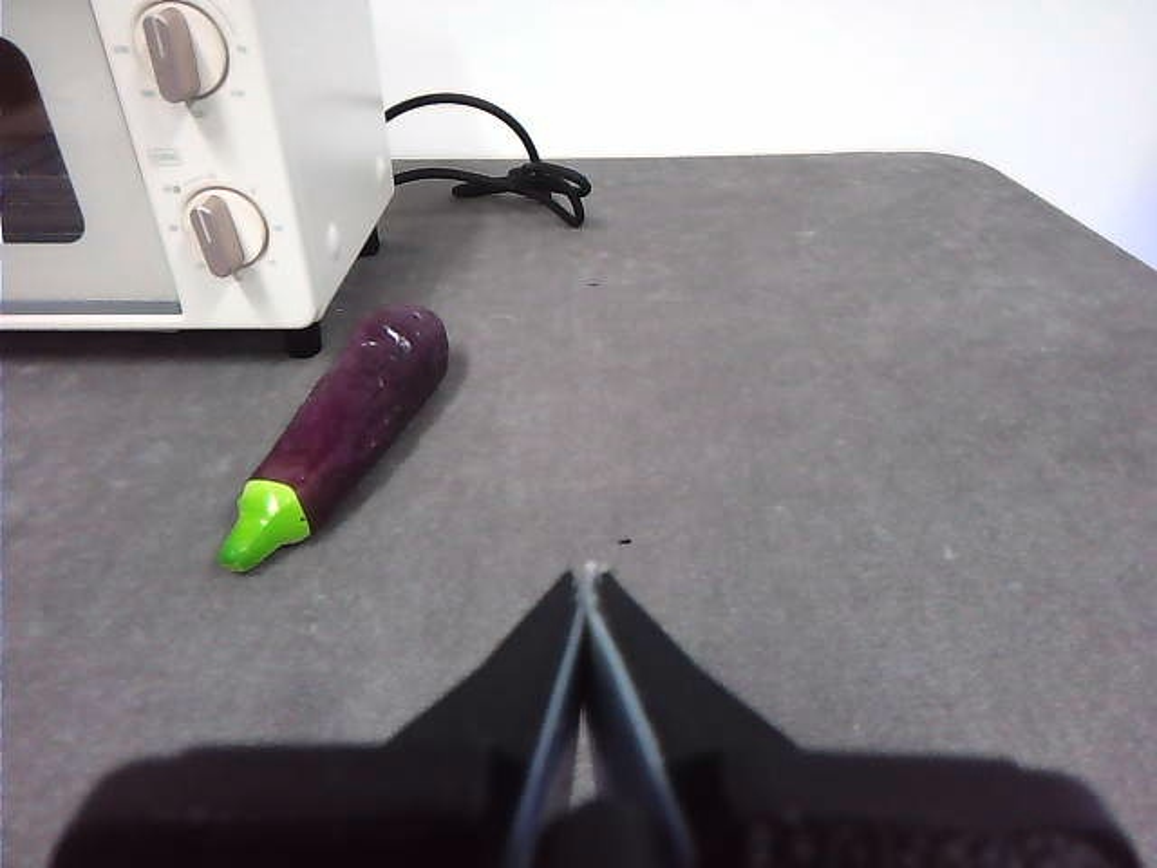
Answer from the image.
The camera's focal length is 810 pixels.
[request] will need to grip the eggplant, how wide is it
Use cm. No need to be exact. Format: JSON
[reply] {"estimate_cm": 4}
